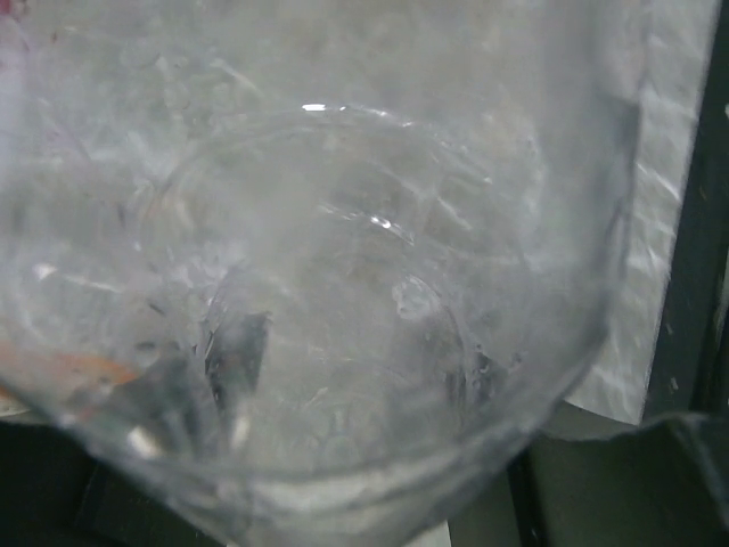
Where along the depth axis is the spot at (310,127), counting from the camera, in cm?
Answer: 32.3
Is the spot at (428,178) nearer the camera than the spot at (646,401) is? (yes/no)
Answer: No
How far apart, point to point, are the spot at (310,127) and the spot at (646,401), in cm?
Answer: 26.9
